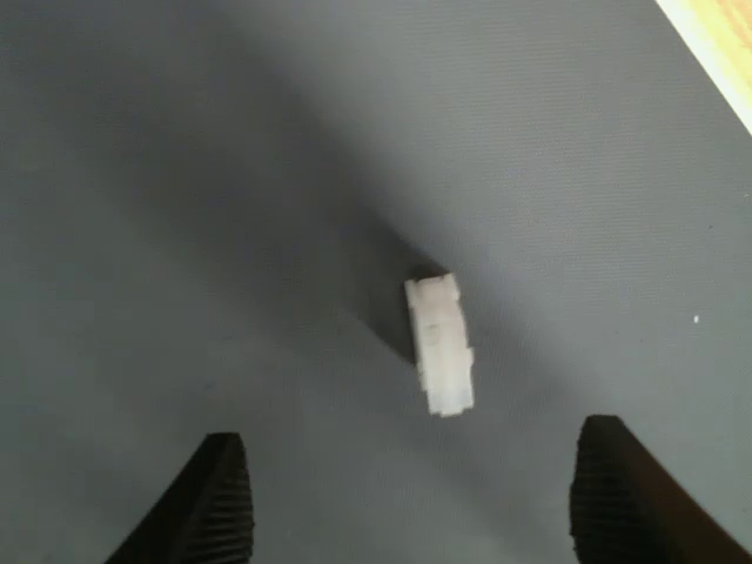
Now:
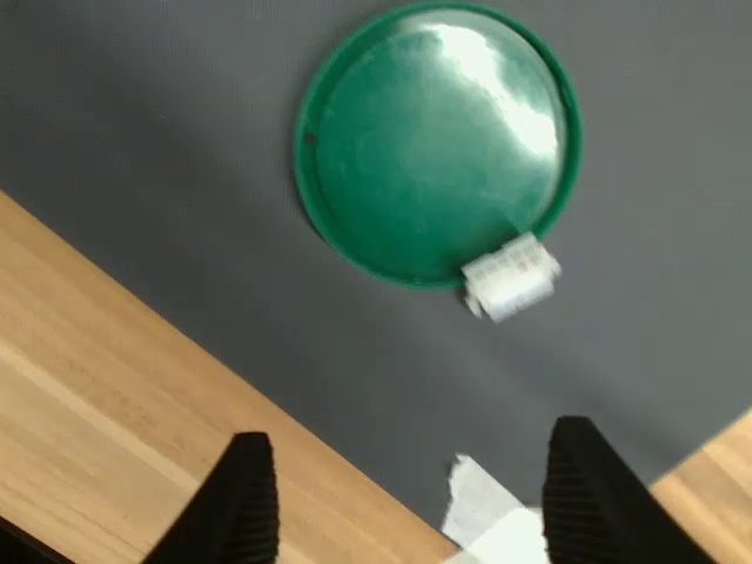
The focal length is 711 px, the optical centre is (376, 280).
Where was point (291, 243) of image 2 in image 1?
out of view
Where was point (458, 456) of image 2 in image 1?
out of view
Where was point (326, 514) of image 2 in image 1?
out of view
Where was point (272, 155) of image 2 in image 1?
out of view
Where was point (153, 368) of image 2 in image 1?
out of view
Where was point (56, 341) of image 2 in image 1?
out of view
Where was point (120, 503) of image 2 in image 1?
out of view
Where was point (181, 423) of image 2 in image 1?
out of view
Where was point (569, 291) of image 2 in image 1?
out of view
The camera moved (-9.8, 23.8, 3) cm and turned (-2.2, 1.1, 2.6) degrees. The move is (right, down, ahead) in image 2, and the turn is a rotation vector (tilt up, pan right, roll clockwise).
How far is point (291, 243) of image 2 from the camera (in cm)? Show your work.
Match in image 1: out of view, so can't triangulate
Depth ≈ 22.8 cm
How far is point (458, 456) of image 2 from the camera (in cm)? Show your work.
Match in image 1: out of view, so can't triangulate
Depth ≈ 26.3 cm
